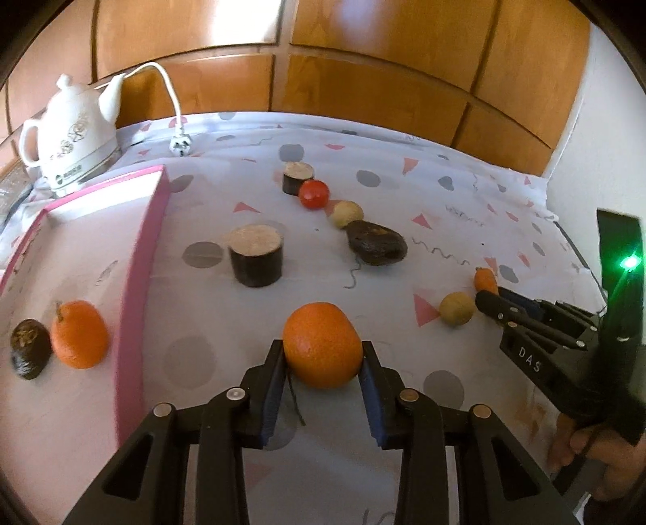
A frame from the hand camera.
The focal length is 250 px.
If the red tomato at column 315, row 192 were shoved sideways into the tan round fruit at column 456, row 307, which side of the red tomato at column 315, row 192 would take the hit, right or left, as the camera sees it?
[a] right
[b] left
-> a
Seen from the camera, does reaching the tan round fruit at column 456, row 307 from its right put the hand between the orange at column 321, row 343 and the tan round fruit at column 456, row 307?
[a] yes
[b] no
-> b
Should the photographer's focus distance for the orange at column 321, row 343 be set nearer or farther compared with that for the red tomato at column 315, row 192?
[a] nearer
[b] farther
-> a
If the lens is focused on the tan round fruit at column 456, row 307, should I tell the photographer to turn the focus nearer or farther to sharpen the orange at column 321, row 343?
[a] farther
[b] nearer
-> b
